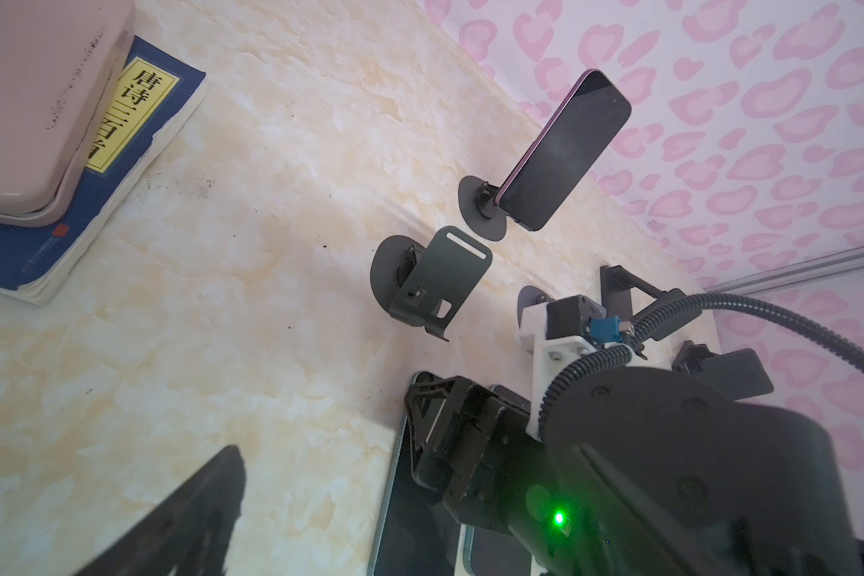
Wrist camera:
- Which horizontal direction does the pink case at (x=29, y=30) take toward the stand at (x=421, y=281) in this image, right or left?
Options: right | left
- right
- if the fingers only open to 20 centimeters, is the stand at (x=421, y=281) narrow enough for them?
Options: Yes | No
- Yes
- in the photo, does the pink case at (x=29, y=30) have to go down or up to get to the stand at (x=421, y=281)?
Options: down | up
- down
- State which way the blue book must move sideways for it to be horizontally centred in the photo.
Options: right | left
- right
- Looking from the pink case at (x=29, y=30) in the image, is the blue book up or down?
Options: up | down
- down
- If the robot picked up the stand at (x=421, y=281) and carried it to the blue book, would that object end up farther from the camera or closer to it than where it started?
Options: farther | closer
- closer
